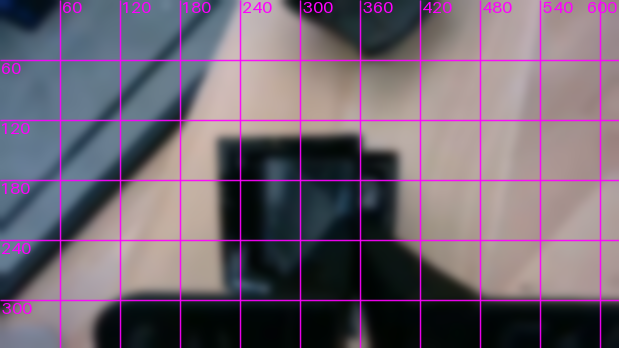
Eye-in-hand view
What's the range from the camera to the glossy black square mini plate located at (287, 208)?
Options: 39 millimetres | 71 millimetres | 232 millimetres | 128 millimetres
128 millimetres

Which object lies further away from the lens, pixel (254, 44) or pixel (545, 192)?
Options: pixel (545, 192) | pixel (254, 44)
pixel (545, 192)

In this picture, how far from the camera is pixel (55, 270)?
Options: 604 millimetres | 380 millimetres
380 millimetres

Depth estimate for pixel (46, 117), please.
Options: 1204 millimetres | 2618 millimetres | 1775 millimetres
1775 millimetres

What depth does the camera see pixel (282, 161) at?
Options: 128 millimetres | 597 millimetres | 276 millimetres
128 millimetres

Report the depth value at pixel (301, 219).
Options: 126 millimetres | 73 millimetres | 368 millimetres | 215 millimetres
126 millimetres

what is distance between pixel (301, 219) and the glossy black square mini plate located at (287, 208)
7 millimetres

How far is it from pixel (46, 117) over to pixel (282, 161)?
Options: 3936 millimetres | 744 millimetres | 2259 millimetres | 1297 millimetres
2259 millimetres

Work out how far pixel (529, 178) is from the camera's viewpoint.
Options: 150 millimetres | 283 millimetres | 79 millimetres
283 millimetres

